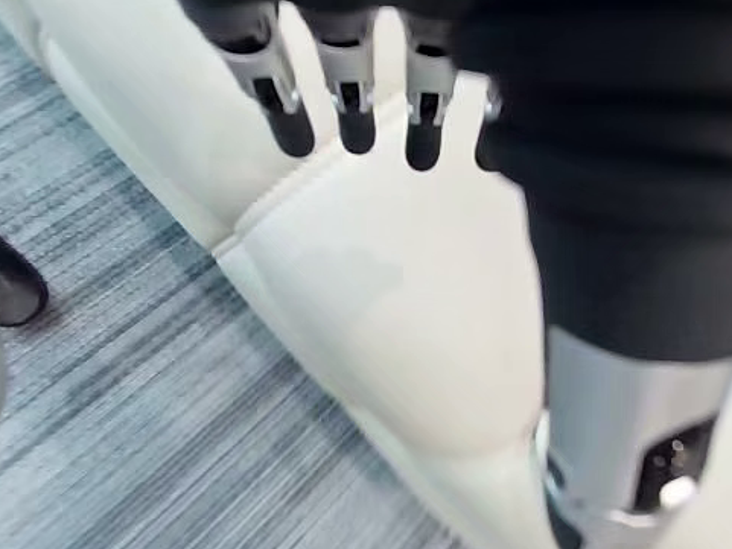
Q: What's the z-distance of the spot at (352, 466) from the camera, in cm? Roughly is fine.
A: 58
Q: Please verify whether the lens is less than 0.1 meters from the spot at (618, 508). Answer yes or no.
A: yes
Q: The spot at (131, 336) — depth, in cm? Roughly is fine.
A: 53
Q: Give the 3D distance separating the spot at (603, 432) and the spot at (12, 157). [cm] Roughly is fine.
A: 62
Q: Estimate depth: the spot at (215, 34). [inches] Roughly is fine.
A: 3
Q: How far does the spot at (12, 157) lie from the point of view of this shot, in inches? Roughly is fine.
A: 20
